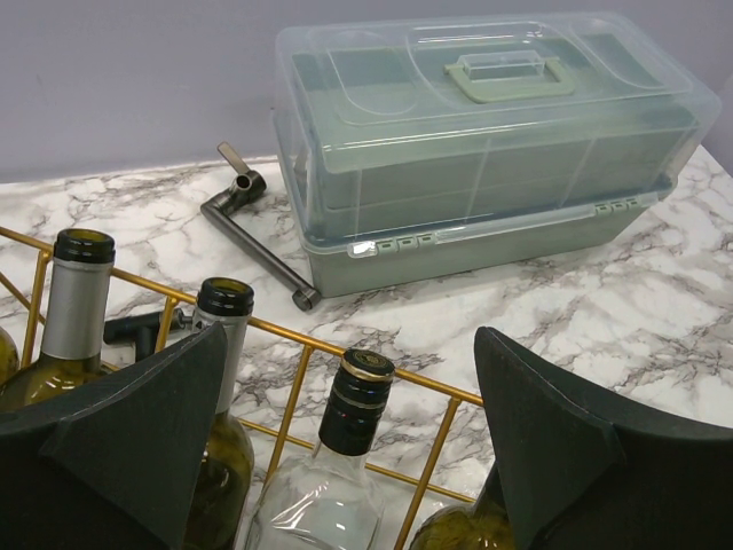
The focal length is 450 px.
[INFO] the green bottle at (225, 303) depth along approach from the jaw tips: 5.4 centimetres
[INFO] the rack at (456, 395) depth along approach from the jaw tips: 2.5 centimetres
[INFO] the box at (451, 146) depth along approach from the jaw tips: 23.6 centimetres
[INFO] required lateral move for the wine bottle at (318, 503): left
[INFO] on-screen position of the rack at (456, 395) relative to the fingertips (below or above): below
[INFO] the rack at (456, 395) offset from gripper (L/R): 5.2 centimetres to the right
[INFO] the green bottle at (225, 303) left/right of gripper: left
